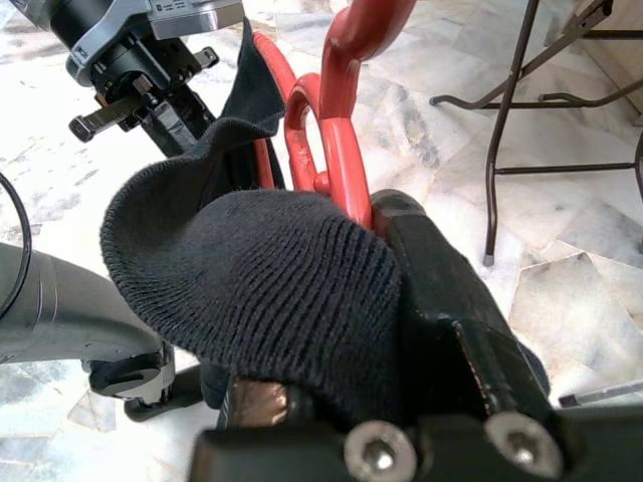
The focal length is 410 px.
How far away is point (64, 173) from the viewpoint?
1.039 metres

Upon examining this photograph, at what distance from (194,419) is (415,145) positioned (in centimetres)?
92.4

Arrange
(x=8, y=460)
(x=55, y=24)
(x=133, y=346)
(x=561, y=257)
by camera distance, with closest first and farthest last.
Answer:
(x=55, y=24), (x=133, y=346), (x=8, y=460), (x=561, y=257)

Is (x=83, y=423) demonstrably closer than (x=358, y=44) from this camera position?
No

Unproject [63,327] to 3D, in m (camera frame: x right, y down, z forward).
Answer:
(-0.213, 0.077, 0.331)

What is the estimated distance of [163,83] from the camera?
229 mm

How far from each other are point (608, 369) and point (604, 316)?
0.127 metres

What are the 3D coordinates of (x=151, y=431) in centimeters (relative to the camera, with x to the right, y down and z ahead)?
(-32.3, 37.3, 76.1)

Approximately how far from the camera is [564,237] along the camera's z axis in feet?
3.507

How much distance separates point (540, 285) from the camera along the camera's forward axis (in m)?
0.988

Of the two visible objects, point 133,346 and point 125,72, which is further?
point 133,346

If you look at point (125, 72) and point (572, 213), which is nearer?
point (125, 72)

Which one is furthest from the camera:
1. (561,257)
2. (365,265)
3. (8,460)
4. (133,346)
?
(561,257)

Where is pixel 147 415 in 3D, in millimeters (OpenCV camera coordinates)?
(-328, 340, 756)

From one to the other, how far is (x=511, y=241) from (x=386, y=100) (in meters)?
0.594

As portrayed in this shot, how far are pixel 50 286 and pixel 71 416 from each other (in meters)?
0.602

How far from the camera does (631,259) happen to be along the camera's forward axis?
105.2 centimetres

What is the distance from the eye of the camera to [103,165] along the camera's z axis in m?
1.063

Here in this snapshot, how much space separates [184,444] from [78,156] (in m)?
0.786

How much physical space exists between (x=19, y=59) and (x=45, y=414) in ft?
3.601

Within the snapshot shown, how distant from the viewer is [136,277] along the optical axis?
70mm

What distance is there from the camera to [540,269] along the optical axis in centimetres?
101.1

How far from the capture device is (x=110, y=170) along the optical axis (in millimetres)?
1055
